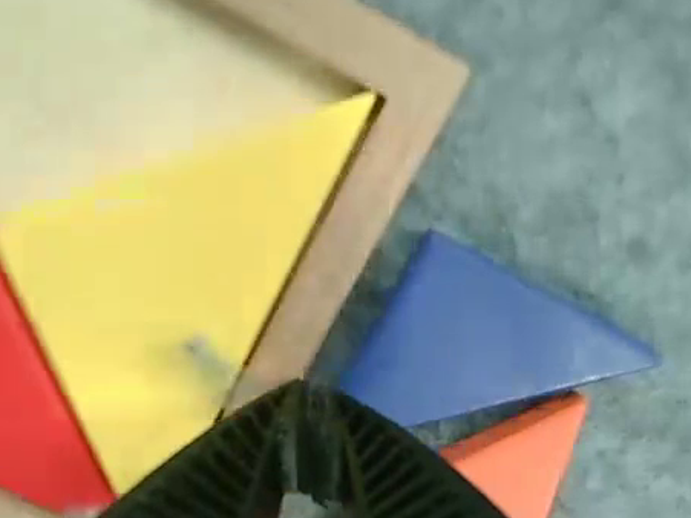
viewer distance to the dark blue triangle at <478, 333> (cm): 12.1
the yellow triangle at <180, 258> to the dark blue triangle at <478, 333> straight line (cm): 5.3
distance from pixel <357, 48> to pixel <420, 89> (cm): 1.2
